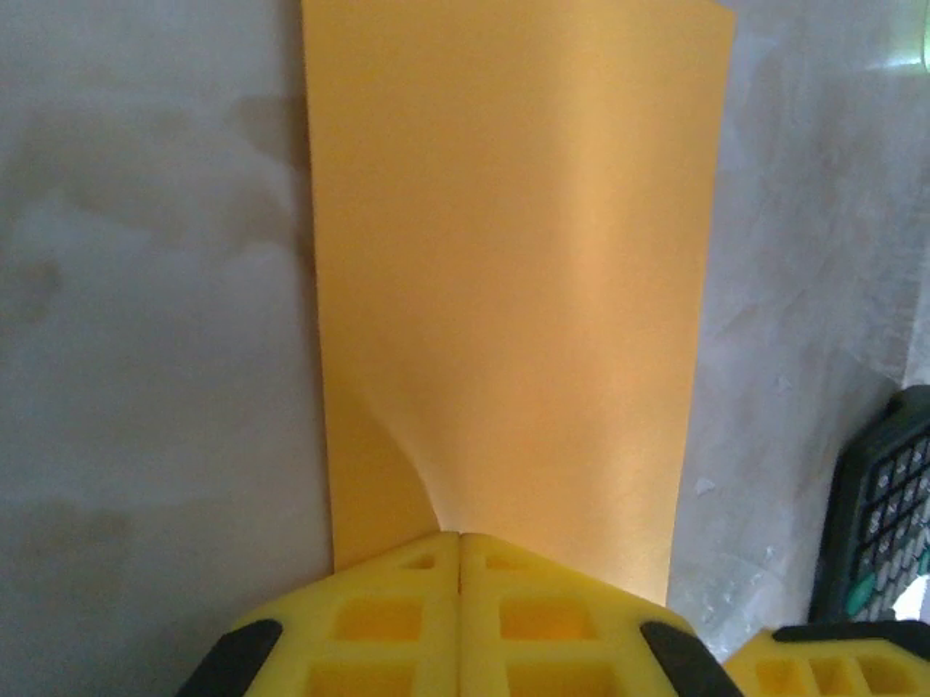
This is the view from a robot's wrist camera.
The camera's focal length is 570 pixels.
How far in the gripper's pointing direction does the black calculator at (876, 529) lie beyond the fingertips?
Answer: 12.9 centimeters ahead.
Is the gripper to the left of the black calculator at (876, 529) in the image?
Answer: yes
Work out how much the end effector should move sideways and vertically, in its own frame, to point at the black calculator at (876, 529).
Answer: The gripper should go 19.1 centimeters right and 11.4 centimeters down.
